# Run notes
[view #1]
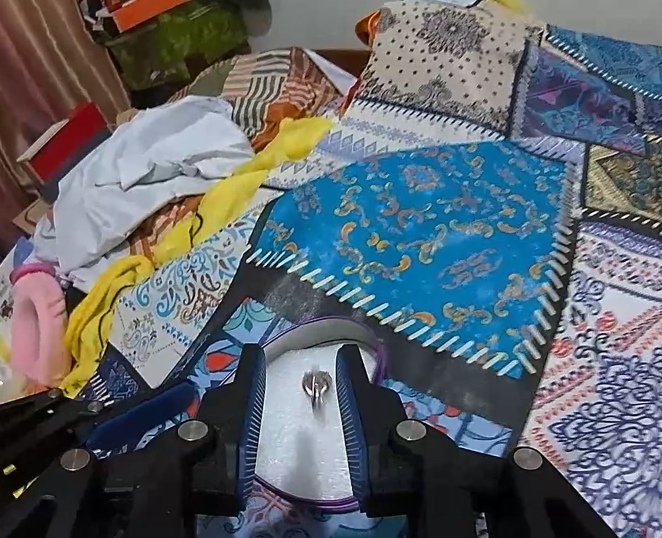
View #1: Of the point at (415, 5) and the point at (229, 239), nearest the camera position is the point at (229, 239).
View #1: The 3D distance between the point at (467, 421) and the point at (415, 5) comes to 56.2 cm.
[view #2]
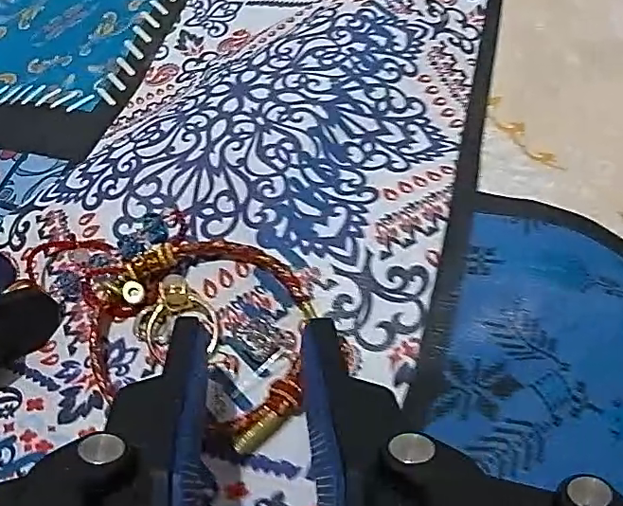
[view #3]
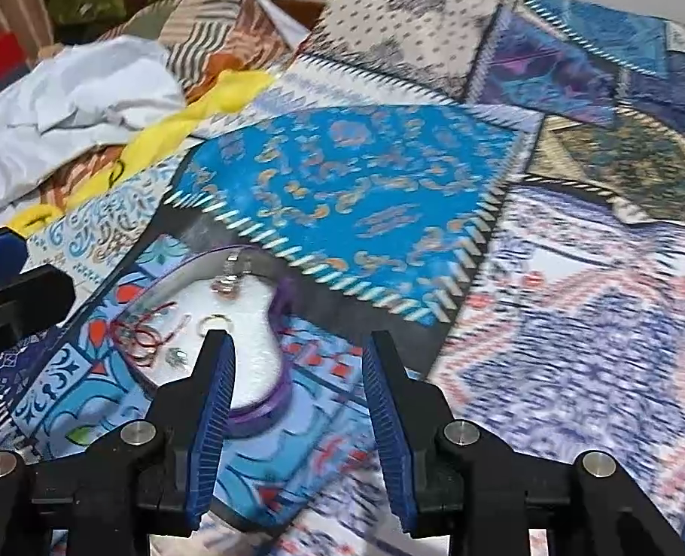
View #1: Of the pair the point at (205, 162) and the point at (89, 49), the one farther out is the point at (89, 49).
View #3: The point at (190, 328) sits 24.1 cm from the camera.
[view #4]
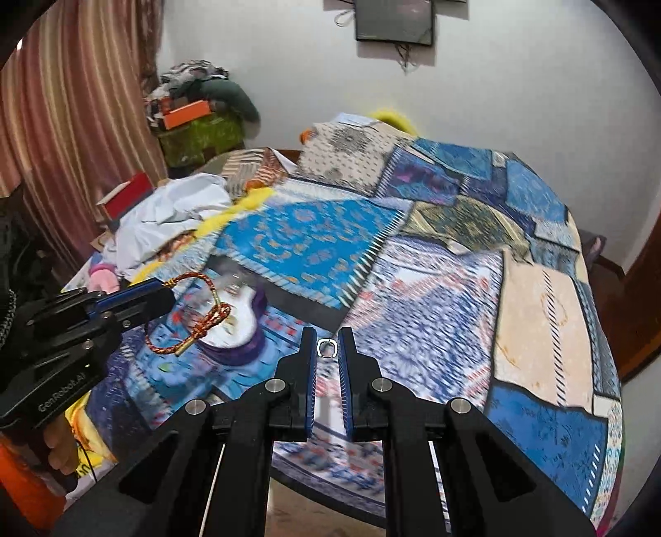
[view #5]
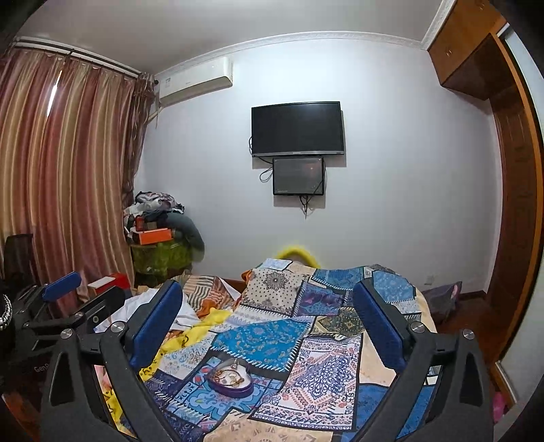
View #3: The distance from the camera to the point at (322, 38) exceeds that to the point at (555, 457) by 38.4 cm.
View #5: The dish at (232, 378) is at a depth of 36.0 cm.
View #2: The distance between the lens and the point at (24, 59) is 28.2 cm.
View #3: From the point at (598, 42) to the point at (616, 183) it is 36.2 cm.
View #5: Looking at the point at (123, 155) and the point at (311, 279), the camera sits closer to the point at (311, 279).
